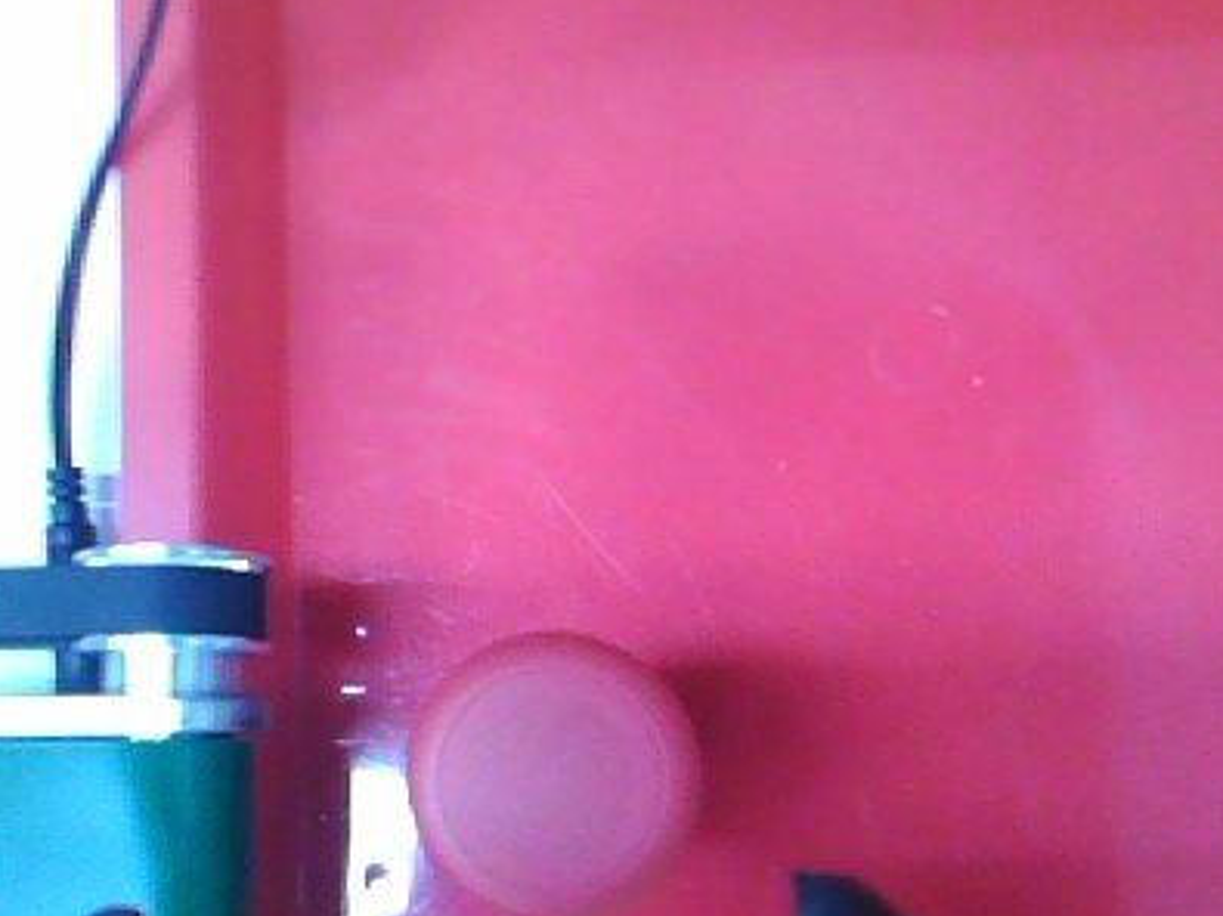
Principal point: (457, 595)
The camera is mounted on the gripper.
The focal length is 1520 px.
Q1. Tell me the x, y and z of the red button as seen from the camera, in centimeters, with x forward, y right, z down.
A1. (19.4, 1.2, 2.3)

